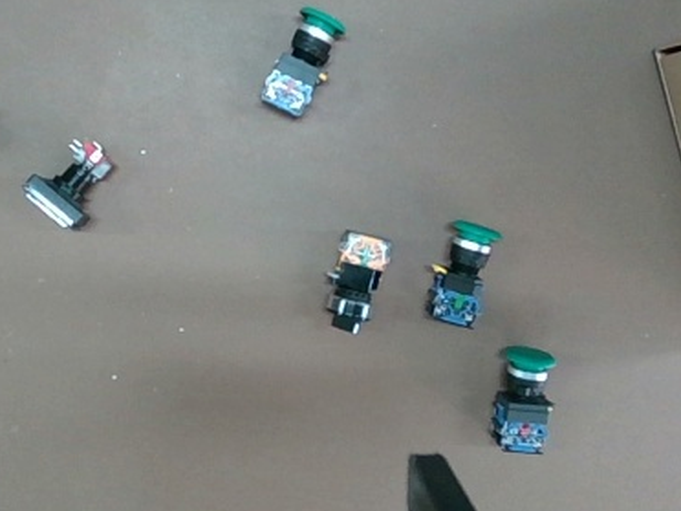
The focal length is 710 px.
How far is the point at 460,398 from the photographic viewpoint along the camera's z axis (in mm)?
599

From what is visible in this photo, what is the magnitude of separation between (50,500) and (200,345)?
0.599 ft

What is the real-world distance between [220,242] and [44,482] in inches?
9.77

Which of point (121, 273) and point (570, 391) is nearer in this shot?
point (121, 273)

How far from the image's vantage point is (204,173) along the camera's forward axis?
0.553 m

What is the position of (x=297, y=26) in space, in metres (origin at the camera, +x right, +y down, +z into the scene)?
(-0.034, -0.180, 0.548)

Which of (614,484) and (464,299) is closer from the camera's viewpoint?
(464,299)

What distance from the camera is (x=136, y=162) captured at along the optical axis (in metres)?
0.545

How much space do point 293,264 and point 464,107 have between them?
0.602 feet

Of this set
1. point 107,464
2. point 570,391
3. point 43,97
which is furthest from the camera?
point 570,391

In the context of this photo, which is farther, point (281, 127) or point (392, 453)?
point (392, 453)

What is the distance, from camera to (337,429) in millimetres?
590

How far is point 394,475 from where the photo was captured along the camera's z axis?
600 millimetres

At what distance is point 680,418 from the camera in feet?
2.041

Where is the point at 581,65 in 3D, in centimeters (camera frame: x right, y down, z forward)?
(18.8, -15.1, 57.8)

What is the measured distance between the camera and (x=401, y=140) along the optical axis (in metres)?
0.569

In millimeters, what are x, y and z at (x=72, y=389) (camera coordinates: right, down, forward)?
(-219, 110, 561)

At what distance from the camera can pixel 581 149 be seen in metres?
0.586

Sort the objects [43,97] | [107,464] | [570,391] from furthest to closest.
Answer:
[570,391] > [107,464] > [43,97]

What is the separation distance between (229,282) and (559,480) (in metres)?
0.317

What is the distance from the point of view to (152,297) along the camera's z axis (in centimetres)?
56.0

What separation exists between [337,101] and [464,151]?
108 mm

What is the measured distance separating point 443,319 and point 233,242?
0.575 ft
